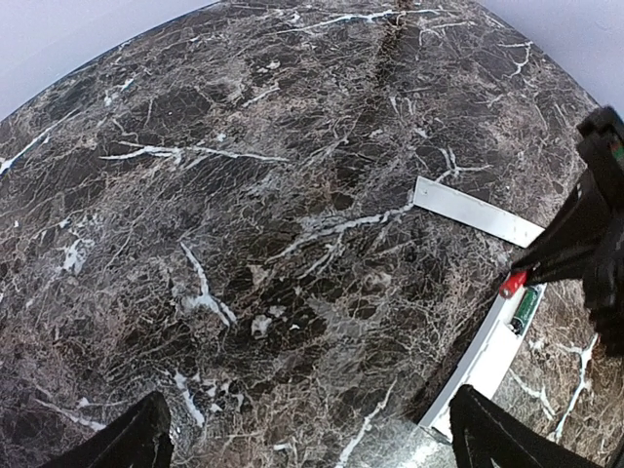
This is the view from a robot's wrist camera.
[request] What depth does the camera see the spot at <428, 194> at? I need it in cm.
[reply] 26.2 centimetres.
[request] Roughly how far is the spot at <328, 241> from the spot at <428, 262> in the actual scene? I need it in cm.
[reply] 7.9 centimetres.
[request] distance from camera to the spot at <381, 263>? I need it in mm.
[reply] 239 millimetres.
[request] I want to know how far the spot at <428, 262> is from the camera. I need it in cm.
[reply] 24.1 centimetres.
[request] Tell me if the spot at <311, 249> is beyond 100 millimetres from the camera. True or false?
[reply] True.
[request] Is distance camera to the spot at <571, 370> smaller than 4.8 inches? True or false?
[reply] False.
